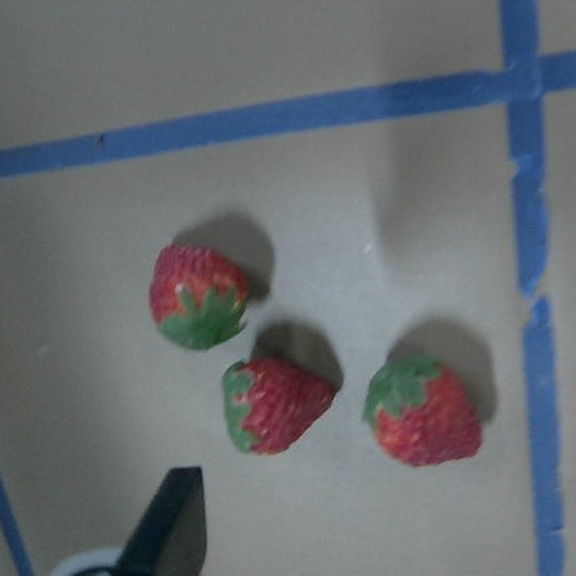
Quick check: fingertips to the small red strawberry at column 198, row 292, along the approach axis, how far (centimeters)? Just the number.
3.4

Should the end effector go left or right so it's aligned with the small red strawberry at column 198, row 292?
left

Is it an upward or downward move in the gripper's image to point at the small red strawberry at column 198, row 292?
up

